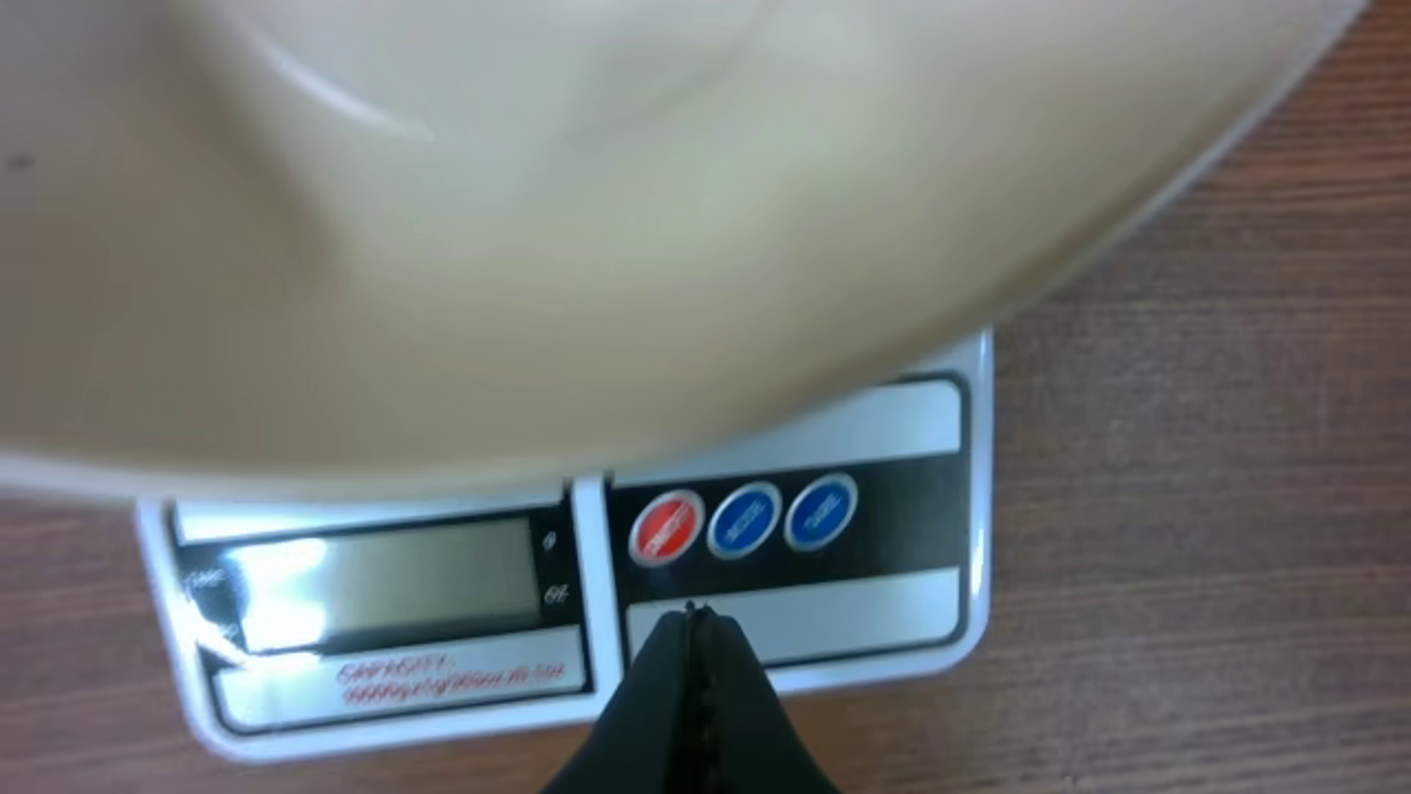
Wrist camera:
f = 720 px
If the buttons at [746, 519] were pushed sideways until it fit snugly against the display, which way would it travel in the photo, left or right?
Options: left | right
left
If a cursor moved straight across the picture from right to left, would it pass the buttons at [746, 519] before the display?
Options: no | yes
yes
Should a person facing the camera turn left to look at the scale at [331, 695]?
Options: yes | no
no
